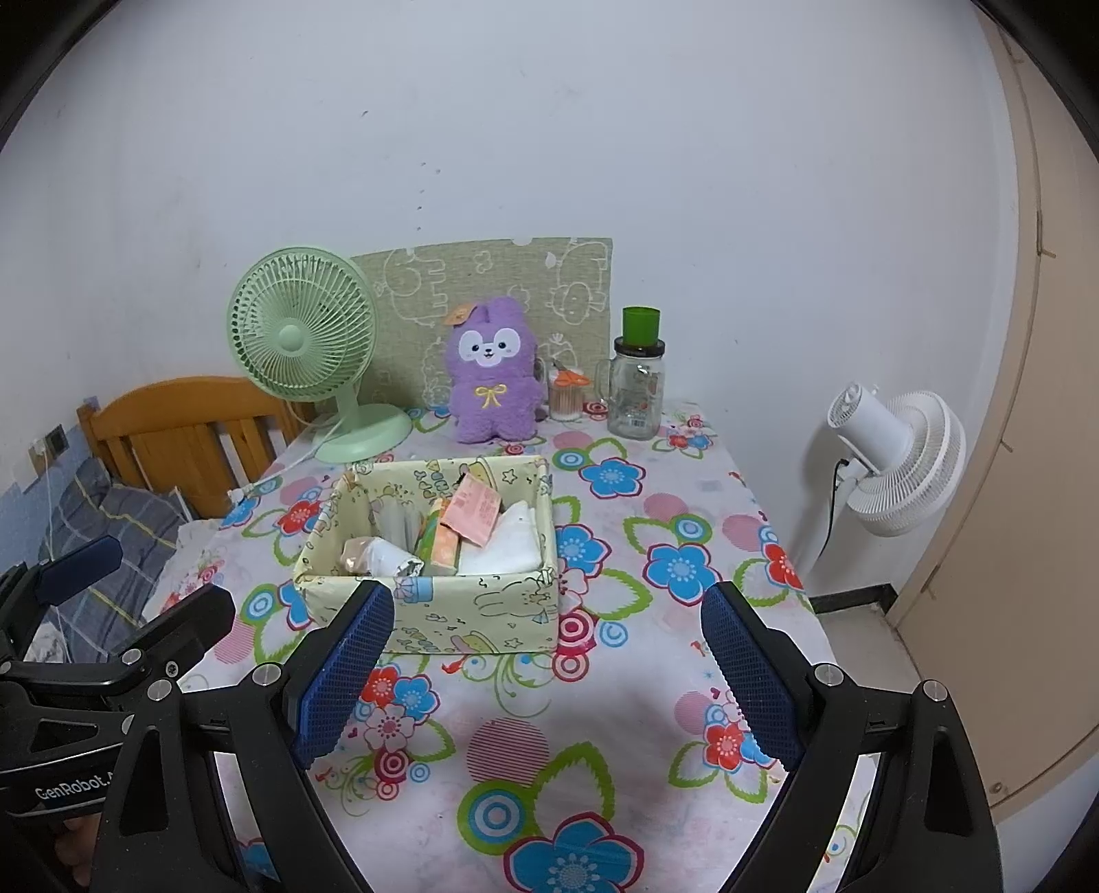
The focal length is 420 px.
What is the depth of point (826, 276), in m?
0.586
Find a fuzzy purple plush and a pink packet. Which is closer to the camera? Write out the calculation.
Fuzzy purple plush: pixel (490, 352), depth ≈ 59.2 cm
Pink packet: pixel (471, 513), depth ≈ 33.3 cm
Comparison: 33.3 < 59.2
Answer: pink packet
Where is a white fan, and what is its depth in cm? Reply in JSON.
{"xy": [902, 475], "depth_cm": 53.1}
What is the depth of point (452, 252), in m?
0.597
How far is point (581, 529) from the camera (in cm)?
45.4
